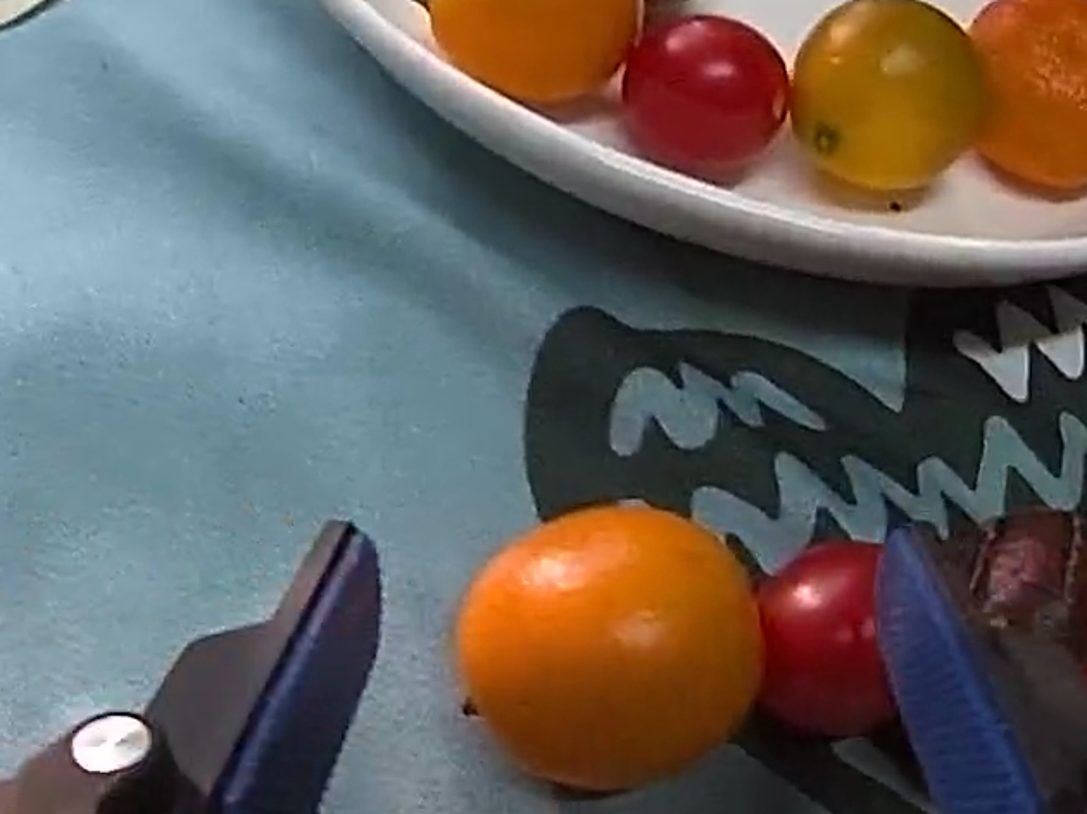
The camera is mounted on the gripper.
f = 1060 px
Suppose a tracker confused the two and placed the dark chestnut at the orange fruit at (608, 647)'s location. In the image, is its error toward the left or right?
left
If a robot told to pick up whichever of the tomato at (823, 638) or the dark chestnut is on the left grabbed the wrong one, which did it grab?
the dark chestnut
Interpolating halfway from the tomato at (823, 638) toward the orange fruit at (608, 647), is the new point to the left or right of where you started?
left
